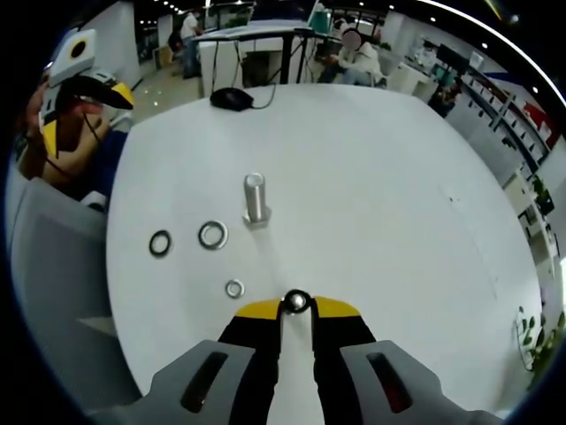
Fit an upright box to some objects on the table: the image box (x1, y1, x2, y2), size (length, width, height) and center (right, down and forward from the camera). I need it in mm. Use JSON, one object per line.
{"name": "silver metal bolt", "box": [244, 173, 271, 228], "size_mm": [29, 18, 67], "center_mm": [-29, -9, 188]}

